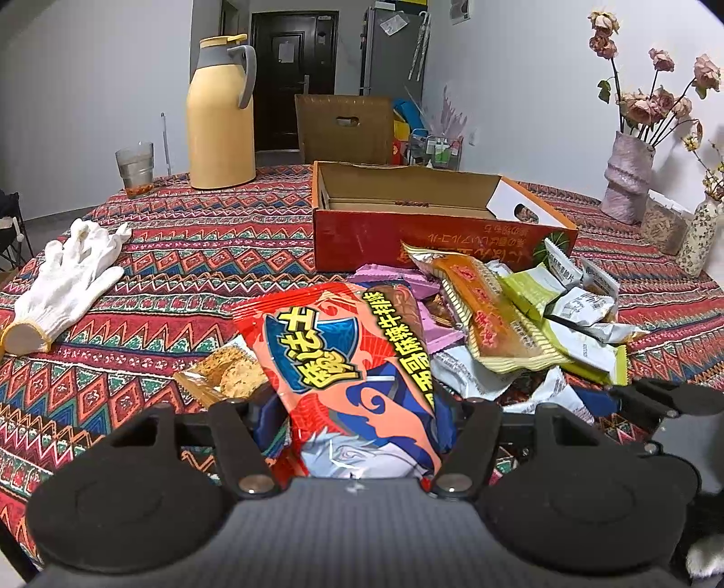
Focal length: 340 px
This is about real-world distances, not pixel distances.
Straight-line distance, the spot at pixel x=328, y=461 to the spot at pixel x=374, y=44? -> 3.266 m
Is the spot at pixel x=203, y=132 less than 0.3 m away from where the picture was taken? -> no
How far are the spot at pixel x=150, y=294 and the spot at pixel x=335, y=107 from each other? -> 1.109 m
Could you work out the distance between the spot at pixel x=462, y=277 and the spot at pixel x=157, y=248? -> 0.371 m
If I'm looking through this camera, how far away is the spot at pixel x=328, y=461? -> 0.111 m
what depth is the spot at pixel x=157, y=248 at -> 0.386 m
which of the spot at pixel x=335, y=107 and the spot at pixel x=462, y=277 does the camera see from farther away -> the spot at pixel x=335, y=107
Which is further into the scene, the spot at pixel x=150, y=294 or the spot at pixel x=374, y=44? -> the spot at pixel x=374, y=44
